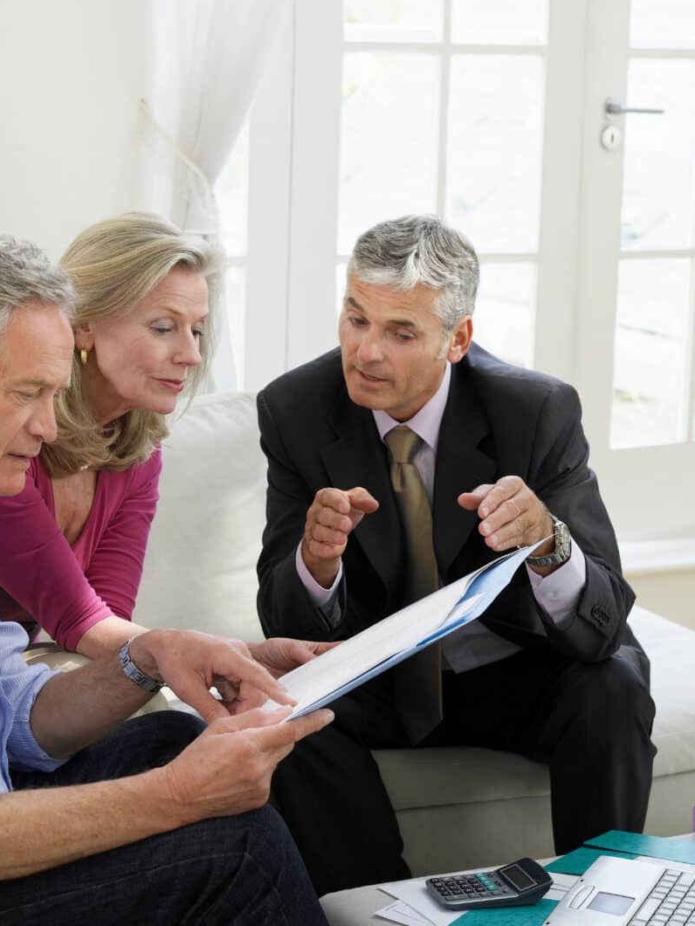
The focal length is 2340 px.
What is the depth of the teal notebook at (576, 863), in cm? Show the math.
Endpoints: (552, 874), (608, 850)
Real span ≈ 5.8 cm
Span in the image = √((608 − 552)² + (874 − 850)²) = 61 px
Distance from the camera = focal length × real span ÷ span in the image = 2340 × 5.8 ÷ 61 = 222.5 cm
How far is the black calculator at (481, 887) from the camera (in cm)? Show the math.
Endpoints: (435, 901), (550, 876)
Real span ≈ 10.9 cm
Span in the image = √((550 − 435)² + (901 − 876)²) = 118 px
Distance from the camera = focal length × real span ÷ span in the image = 2340 × 10.9 ÷ 118 = 216.2 cm
